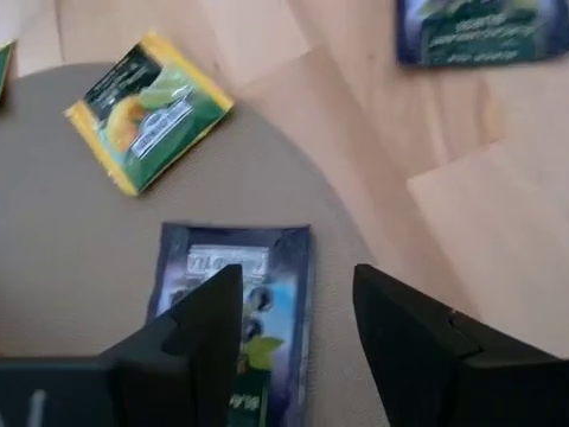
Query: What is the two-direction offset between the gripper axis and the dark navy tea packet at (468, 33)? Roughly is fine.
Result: You'd move 0.07 m right and 0.07 m up.
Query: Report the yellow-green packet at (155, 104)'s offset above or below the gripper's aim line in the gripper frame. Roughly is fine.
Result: Shift 0.04 m up.
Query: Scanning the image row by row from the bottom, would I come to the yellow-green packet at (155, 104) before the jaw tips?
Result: No.
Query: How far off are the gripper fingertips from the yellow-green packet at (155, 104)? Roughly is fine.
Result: It's 0.12 m.
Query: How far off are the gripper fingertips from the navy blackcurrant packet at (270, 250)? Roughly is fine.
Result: It's 0.04 m.
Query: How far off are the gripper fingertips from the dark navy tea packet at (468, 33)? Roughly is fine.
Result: It's 0.13 m.
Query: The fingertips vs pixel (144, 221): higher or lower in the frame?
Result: In the frame, the fingertips appear lower than pixel (144, 221).
